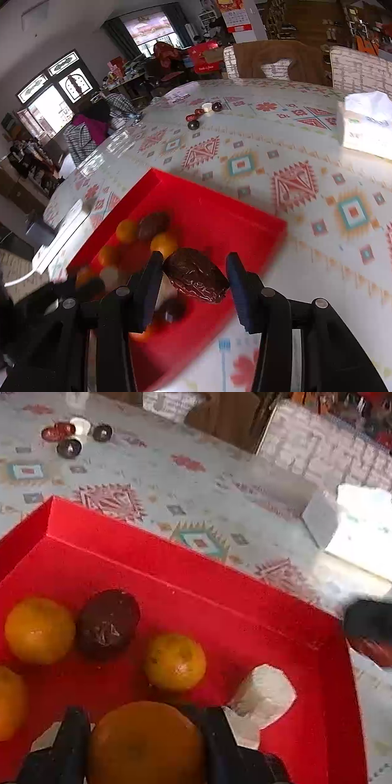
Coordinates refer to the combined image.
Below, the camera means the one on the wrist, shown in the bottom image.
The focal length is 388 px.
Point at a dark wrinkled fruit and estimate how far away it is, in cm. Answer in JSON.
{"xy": [107, 624], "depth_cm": 20.0}
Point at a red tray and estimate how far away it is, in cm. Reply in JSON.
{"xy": [273, 602], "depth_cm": 26.9}
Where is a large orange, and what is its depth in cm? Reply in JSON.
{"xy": [145, 762], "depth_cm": 10.0}
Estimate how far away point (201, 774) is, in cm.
10.5
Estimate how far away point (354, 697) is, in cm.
21.0
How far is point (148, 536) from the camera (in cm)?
26.3
